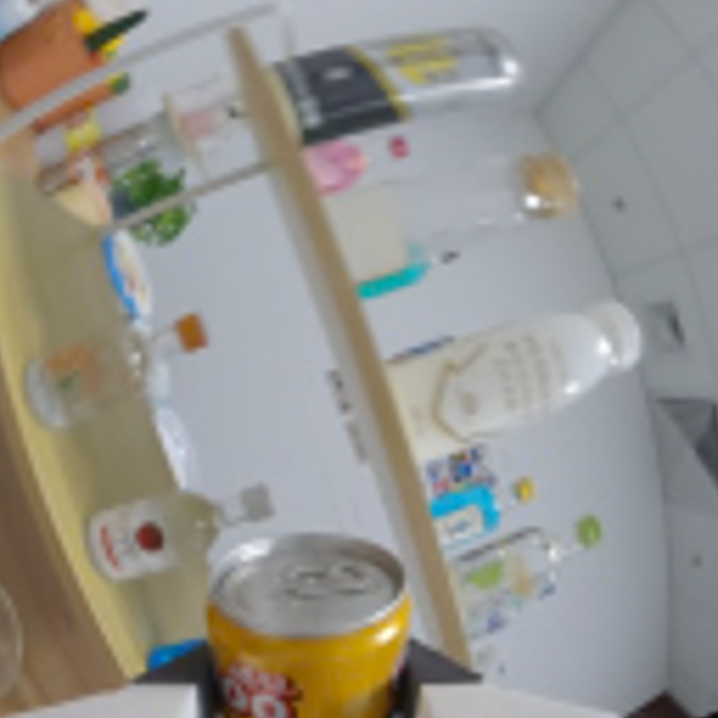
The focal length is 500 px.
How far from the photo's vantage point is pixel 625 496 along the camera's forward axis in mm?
2137

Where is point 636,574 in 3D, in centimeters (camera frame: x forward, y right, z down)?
(212.8, 153.5, 109.2)

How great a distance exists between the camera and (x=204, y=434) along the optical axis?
6.515 ft

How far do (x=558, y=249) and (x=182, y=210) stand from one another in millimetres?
1680

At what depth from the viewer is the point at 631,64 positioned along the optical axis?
1.411 m

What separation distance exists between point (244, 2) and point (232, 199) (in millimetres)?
1127

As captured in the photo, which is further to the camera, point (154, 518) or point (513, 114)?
point (513, 114)

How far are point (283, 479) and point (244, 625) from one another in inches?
78.32

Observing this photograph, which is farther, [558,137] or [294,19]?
[558,137]

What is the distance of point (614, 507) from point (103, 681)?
238.1cm

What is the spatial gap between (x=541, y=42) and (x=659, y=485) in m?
2.150

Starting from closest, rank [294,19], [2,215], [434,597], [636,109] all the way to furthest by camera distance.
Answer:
[434,597] < [2,215] < [294,19] < [636,109]

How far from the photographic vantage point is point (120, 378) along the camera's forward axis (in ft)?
0.691

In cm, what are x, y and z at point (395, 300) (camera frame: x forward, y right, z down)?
(208.1, 15.9, -25.3)

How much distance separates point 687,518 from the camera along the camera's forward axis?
1965mm

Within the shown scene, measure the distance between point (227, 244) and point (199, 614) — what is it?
6.250 ft

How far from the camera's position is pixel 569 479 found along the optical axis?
6.930ft

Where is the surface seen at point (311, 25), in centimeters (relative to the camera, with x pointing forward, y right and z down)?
(116.2, -10.0, -96.9)

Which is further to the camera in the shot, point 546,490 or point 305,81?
point 546,490

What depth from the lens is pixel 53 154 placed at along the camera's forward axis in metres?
0.612

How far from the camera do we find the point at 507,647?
2048 millimetres

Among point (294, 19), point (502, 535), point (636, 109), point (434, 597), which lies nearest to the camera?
point (434, 597)

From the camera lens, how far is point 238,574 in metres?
0.100
